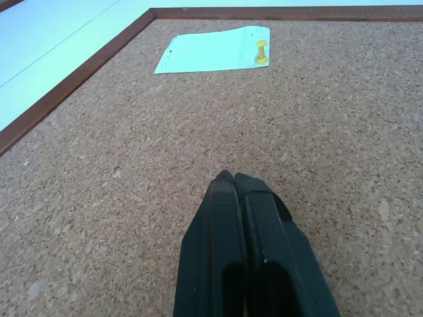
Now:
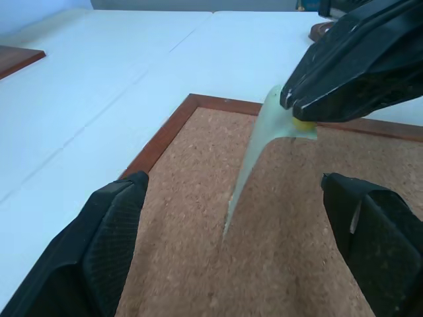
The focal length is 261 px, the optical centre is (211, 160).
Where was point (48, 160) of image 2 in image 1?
[8, 82]
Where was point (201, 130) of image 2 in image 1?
[152, 38]
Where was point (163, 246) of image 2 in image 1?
[85, 133]
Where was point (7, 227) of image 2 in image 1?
out of view
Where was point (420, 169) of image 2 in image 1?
[382, 46]
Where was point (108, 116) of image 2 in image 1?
[72, 41]
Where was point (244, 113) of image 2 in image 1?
[200, 18]
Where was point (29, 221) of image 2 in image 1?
out of view
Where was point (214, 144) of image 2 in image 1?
[161, 47]
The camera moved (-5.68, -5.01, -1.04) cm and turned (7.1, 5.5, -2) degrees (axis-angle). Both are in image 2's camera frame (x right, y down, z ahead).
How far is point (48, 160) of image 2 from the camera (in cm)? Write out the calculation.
In image 1: (8, 82)
Lens distortion: small
Corrected for the turn = (8, 82) rotated by (-7.1, -5.5, 2) degrees = (-25, 103)
Shift in x = -25 - 48 = -73 px
Pixels from centre = -25 - 211 = -236 px
Depth = (focal length · move right - pixels from centre · move ahead) / shift = (261 · (-5.68) - (-236) · (-1.04)) / (-73) = (-1482.48 - 245.44) / (-73) = -1727.92 / (-73) = 23.7 cm
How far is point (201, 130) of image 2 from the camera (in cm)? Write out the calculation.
In image 1: (152, 38)
Lens distortion: small
Corrected for the turn = (152, 38) rotated by (-7.1, -5.5, 2) degrees = (132, 71)
Shift in x = 132 - 201 = -69 px
Pixels from centre = 132 - 211 = -79 px
Depth = (focal length · move right - pixels from centre · move ahead) / shift = (261 · (-5.68) - (-79) · (-1.04)) / (-69) = (-1482.48 - 82.16) / (-69) = -1564.64 / (-69) = 22.7 cm
